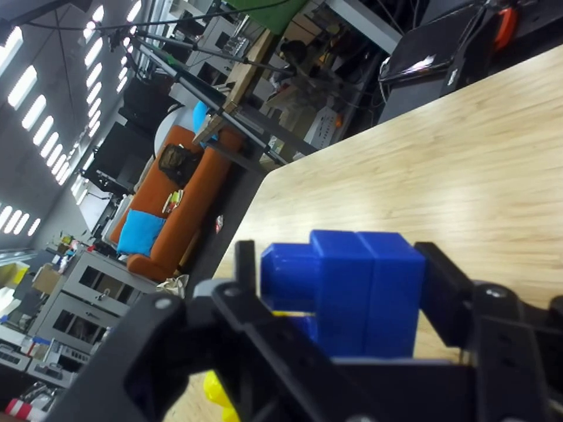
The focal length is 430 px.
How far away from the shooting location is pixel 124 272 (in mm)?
3358

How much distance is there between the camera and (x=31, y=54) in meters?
4.265

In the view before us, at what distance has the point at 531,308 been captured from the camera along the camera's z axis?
12.9 cm

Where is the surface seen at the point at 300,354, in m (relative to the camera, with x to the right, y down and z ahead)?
(0.004, 0.030, 0.089)

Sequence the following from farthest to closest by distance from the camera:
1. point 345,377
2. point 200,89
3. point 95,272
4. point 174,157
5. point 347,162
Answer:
point 174,157 → point 95,272 → point 200,89 → point 347,162 → point 345,377

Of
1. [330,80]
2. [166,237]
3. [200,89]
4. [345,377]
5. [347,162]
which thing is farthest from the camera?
[166,237]

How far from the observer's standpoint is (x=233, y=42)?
2642 mm

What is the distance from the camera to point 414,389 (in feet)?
0.291

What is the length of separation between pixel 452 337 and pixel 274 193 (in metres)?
0.447

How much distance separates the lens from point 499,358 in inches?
3.53

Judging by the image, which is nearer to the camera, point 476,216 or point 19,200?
point 476,216

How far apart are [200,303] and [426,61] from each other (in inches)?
18.34

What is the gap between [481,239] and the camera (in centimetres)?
23.4

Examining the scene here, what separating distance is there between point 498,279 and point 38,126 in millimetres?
5568

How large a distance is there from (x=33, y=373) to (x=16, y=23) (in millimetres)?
2274

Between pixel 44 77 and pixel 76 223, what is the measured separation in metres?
1.849

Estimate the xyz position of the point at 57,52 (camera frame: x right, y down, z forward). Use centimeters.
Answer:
(-246.4, -174.5, 460.8)

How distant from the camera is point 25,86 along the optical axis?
4390 mm

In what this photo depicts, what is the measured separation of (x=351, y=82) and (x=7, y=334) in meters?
2.889

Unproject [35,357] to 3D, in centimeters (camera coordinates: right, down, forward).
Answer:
(-153.4, 91.3, 259.9)

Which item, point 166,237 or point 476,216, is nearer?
point 476,216

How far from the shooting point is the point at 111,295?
332.7 centimetres

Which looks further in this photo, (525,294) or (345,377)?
(525,294)
